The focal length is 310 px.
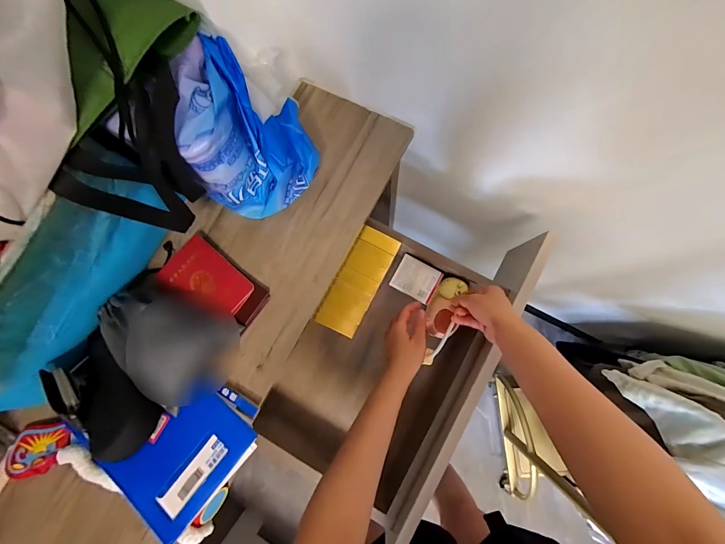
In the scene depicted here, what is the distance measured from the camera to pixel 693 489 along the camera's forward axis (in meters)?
0.241

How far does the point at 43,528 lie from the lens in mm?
446

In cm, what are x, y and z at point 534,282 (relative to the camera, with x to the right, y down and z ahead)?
(26.0, 1.7, 47.0)

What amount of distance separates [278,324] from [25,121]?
1.112 ft

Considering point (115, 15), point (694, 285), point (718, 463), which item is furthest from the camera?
point (694, 285)

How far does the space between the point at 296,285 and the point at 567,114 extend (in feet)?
1.578

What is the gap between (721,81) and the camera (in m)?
0.366

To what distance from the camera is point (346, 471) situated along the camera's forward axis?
35.0 centimetres

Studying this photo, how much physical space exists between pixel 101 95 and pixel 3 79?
0.224 feet

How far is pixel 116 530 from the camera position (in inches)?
17.38

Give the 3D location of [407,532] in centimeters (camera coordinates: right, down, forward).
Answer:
(6.3, 36.8, 43.9)

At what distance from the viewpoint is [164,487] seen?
1.385 feet

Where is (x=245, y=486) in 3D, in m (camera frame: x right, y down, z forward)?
(-0.427, 0.788, 1.138)

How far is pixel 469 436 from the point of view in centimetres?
108.5

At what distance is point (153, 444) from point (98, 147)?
0.392 m

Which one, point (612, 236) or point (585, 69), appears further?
point (612, 236)

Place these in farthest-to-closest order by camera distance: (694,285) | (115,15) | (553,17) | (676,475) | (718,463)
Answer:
(694,285)
(718,463)
(553,17)
(115,15)
(676,475)

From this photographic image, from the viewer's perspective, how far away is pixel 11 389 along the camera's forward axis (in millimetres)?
382

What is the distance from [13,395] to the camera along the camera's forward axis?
15.33 inches

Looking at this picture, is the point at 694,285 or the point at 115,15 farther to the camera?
the point at 694,285

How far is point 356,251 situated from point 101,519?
0.543 metres

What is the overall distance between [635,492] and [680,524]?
0.029 m

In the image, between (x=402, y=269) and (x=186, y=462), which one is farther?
(x=402, y=269)
